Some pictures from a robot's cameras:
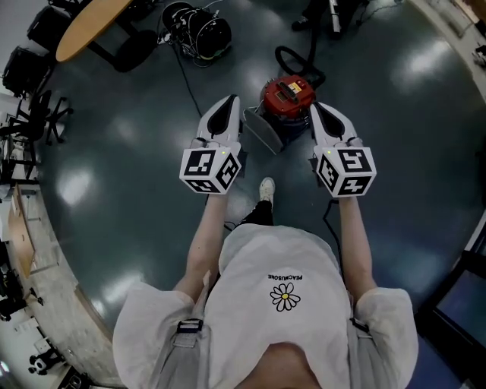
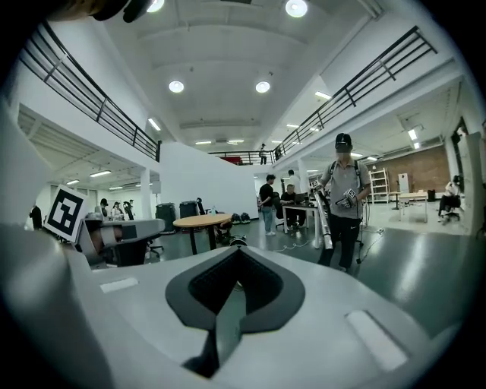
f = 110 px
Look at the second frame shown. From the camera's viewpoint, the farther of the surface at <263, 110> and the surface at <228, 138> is the surface at <228, 138>.
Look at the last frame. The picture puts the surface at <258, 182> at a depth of 5.81 meters.
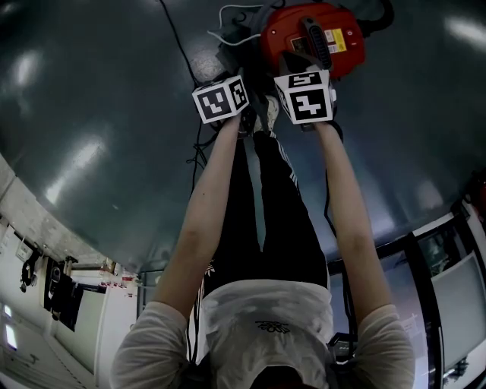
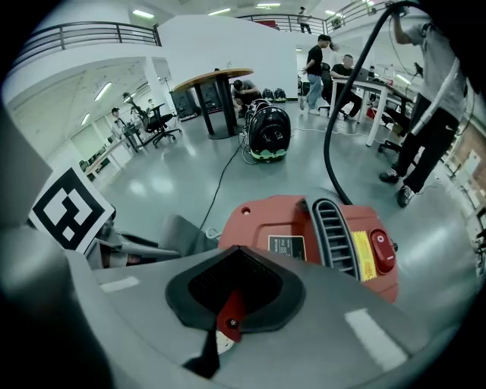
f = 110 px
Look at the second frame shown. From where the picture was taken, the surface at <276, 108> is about 4.51 meters away.
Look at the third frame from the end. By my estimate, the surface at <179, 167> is 3.90 meters from the camera.
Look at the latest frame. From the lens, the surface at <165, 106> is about 2.67 meters away.
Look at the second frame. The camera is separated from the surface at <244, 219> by 4.04 meters.
